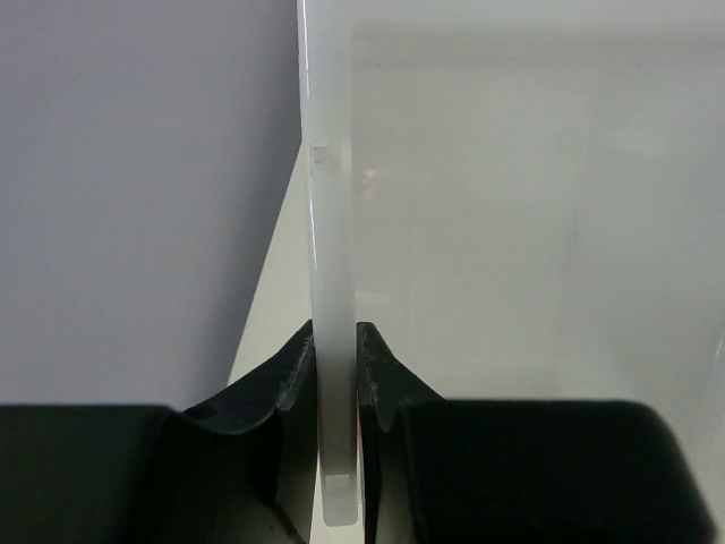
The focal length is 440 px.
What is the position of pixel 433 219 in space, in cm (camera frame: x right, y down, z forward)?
(3.3, -2.6, 19.2)

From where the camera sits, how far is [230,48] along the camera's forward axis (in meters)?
0.322

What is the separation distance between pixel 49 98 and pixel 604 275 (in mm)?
317

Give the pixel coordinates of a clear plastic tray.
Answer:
(331, 204)

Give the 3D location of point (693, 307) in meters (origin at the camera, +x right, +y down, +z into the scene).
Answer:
(0.162, 0.014, 0.210)

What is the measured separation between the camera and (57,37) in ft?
0.800

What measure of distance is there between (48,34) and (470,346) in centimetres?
28.0

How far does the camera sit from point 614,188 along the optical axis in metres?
0.189

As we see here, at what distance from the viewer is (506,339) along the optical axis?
0.211 meters

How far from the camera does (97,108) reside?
0.278 meters

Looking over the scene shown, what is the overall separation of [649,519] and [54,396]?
45.4 cm

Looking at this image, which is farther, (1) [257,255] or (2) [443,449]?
(1) [257,255]

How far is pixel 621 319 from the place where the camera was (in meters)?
0.210

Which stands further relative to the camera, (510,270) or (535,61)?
(510,270)

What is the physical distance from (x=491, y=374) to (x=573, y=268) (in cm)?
6.4

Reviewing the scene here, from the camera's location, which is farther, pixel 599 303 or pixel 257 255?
pixel 257 255

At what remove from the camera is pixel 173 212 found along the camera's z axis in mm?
365

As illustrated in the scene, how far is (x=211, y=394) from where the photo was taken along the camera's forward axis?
20.76 inches
